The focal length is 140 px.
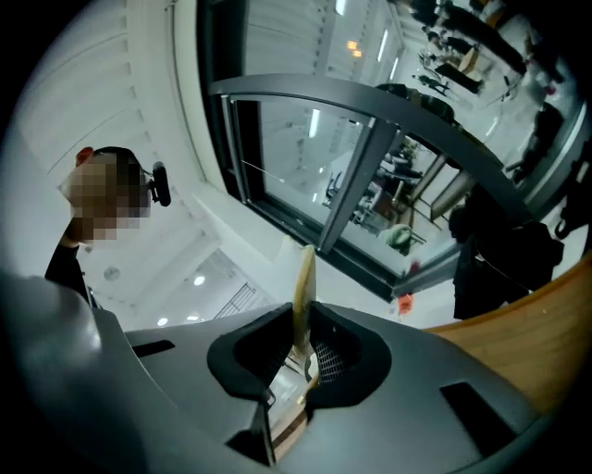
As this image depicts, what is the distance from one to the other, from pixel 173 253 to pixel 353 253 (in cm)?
254.2

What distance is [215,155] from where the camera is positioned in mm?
903

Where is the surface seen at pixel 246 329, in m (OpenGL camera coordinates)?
(-0.029, -0.051, -0.064)

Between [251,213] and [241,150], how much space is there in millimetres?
526

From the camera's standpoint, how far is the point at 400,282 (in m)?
0.851

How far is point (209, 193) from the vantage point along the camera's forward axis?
1269 millimetres

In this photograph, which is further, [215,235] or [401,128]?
[215,235]

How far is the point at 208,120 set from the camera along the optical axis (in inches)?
27.00

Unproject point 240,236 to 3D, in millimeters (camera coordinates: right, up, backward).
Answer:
(-472, -9, -1044)

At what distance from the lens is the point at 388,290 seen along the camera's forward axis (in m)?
0.895

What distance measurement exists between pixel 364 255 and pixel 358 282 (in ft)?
0.746

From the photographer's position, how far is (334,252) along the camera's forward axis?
1.027m

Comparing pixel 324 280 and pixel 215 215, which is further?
pixel 215 215

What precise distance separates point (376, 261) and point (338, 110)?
40.04 inches

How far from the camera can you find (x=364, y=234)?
1.145 meters

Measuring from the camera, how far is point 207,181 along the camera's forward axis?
1.362 metres

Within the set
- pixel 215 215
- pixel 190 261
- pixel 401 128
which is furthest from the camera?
pixel 190 261

